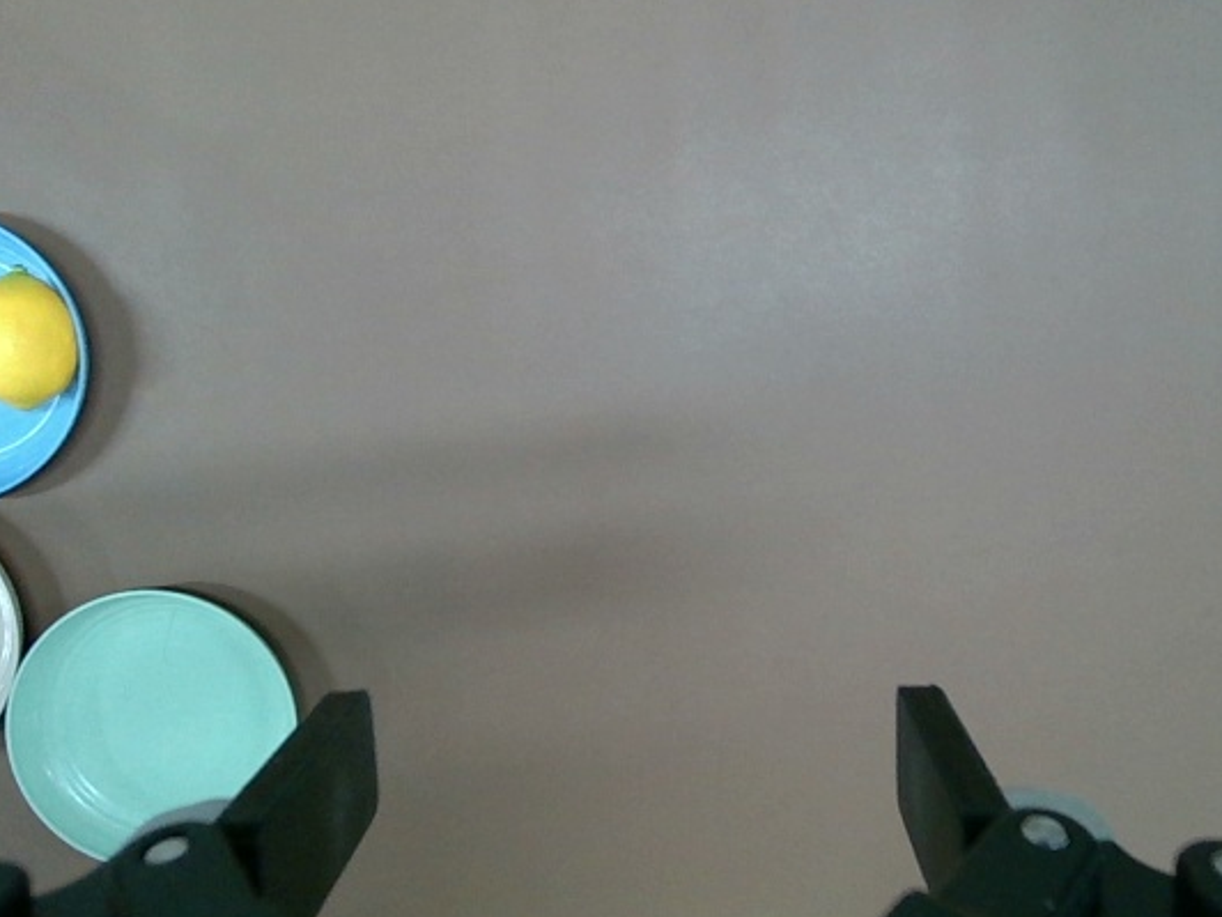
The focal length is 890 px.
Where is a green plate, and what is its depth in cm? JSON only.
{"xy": [152, 704], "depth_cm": 62.4}
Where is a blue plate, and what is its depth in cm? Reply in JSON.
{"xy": [5, 442], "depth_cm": 60.8}
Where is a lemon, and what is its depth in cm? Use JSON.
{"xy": [14, 332], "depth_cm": 55.6}
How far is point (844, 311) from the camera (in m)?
0.61
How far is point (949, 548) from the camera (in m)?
0.62
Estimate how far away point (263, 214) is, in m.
0.60
